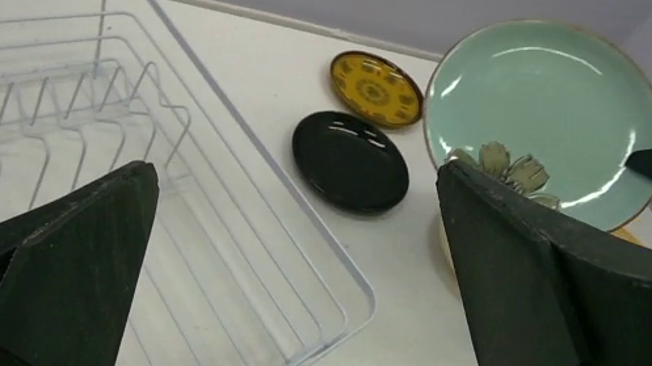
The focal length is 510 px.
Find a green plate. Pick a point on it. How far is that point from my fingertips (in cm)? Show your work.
Where the fingertips would meet: pixel (297, 169), depth ≈ 14.9 cm
Green plate: pixel (539, 102), depth ≈ 43.7 cm
Forward = object depth − fingertip depth = 43.7 − 14.9 = 28.8 cm
Right of the fingertips ≈ 19.6 cm
Down from the fingertips ≈ -2.5 cm
Straight-line distance = √(forward² + right² + down²) = √(28.8² + 19.6² + (-2.5)²) = 34.9 cm
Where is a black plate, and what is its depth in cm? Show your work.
Location: (349, 162)
Opposite edges: (305, 117), (394, 205)
Apparent size = √((394 − 305)² + (205 − 117)²) = 125 px
Real size ≈ 14.6 cm
Distance = focal length × real size / apparent size = 510 × 14.6 / 125 = 59.6 cm
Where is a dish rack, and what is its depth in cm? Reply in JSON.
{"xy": [38, 85], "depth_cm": 51.7}
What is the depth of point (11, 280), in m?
0.080
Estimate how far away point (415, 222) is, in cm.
59.0
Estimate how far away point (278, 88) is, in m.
0.666
